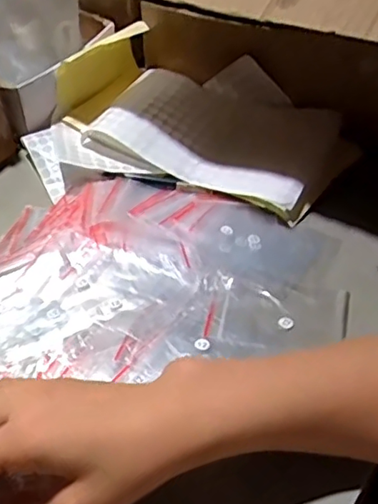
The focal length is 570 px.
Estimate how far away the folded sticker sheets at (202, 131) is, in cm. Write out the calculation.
Edge pixels: (80, 123), (358, 157)
Actual span: about 27.2 cm
Span in the image = sqrt((358 - 80)^2 + (157 - 123)^2) = 280 px
Depth = focal length * actual span / span in the image = 570 * 27.2 / 280 = 55.4 cm
